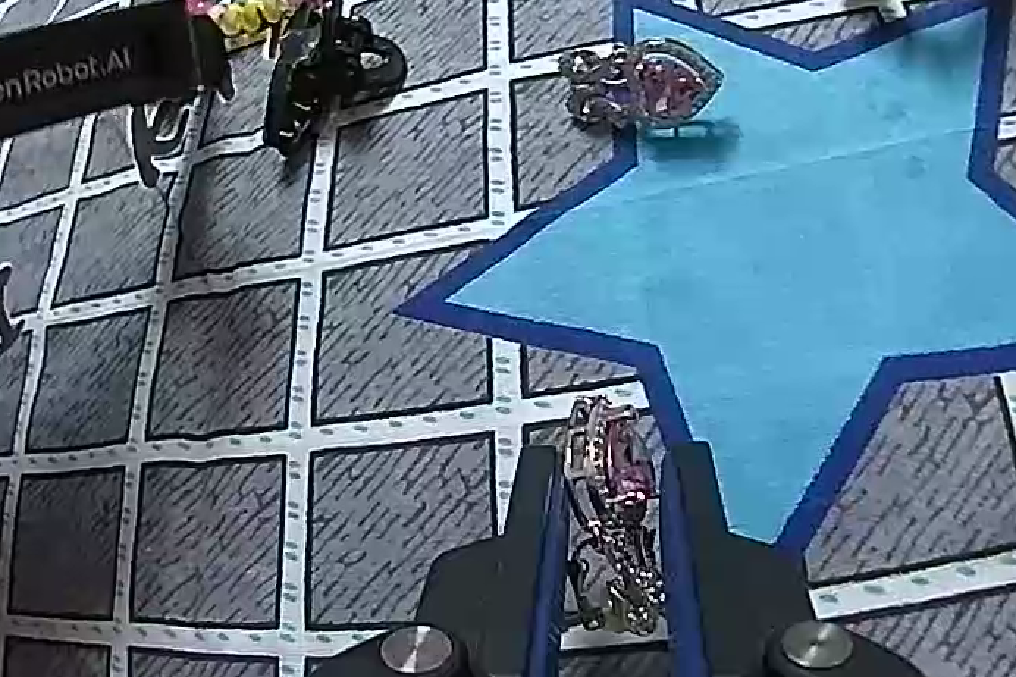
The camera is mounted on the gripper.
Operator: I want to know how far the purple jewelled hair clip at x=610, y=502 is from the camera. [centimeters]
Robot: 12.7 centimeters
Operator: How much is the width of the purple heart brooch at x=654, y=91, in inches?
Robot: 0.7 inches
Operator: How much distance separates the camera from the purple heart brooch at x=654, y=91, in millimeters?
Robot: 173 millimeters
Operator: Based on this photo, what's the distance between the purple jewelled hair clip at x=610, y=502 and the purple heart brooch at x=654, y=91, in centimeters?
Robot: 8.2 centimeters
